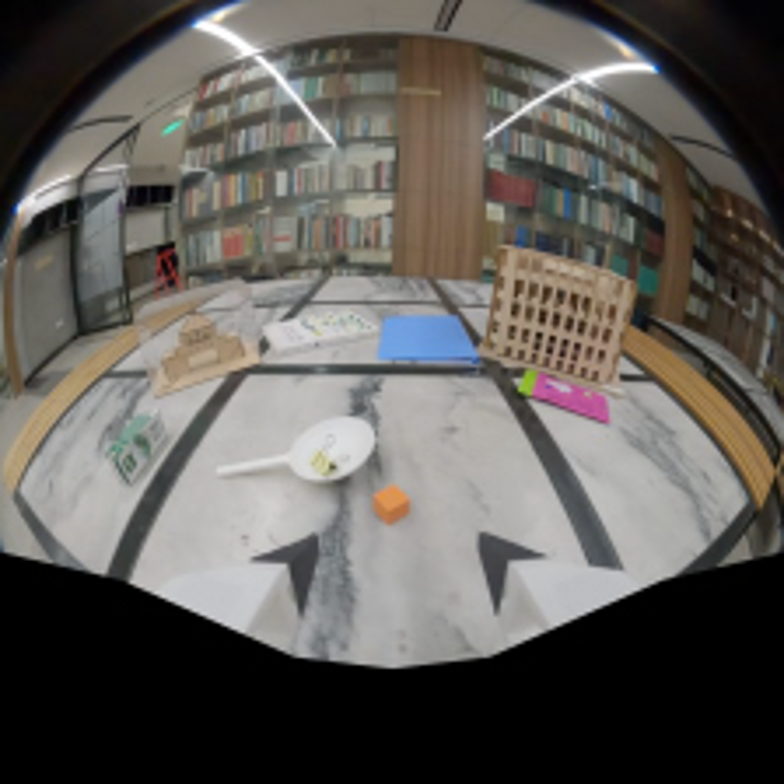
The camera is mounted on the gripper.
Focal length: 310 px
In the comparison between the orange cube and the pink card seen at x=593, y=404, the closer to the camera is the orange cube.
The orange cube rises 3.1 centimeters from the table.
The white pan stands 4.2 centimeters high.
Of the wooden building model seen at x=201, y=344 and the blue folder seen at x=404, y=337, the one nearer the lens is the wooden building model.
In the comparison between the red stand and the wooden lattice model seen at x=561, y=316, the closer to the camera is the wooden lattice model.
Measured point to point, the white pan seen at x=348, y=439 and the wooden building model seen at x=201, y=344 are 47.7 centimeters apart.
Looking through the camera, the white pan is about 39.7 centimeters away.
